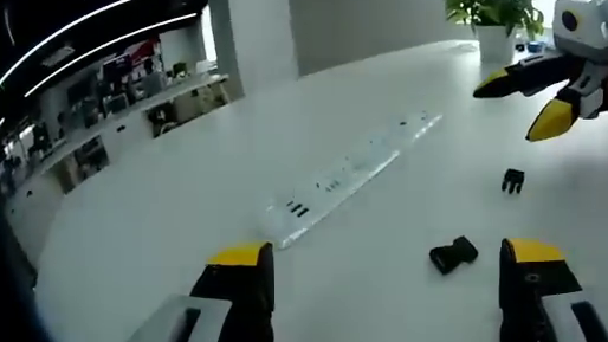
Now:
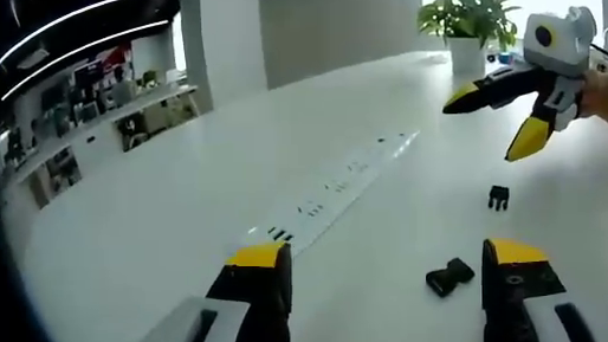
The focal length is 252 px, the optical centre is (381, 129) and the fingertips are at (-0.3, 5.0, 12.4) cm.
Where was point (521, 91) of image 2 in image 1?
[553, 79]
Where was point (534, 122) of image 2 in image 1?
[557, 104]
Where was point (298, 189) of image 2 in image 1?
[318, 167]
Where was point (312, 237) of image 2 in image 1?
[327, 211]
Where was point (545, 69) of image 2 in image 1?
[574, 54]
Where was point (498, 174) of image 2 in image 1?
[516, 158]
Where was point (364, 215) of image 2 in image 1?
[379, 192]
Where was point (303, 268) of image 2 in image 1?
[314, 242]
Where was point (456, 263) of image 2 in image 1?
[461, 241]
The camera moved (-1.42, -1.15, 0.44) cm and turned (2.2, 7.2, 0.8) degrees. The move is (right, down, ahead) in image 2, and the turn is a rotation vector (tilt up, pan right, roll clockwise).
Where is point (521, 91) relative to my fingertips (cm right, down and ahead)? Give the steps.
Match in image 1: (553, 79)
Lens distortion: too large to triangulate
Depth by eye ≈ 27.6 cm
Right of the camera ≈ 17.4 cm
Down from the camera ≈ -4.7 cm
Offset = (right, down, depth) - fingertips = (17.4, -4.7, 27.6) - (-0.3, 5.0, 12.4) = (17.7, -9.7, 15.2) cm
Would the fingertips close on that exact spot? no
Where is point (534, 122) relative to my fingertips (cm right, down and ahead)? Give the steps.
Match in image 1: (557, 104)
Lens distortion: too large to triangulate
Depth by eye ≈ 20.3 cm
Right of the camera ≈ 14.2 cm
Down from the camera ≈ -0.6 cm
Offset = (right, down, depth) - fingertips = (14.2, -0.6, 20.3) - (-0.3, 5.0, 12.4) = (14.5, -5.6, 7.9) cm
Would the fingertips close on that exact spot? no
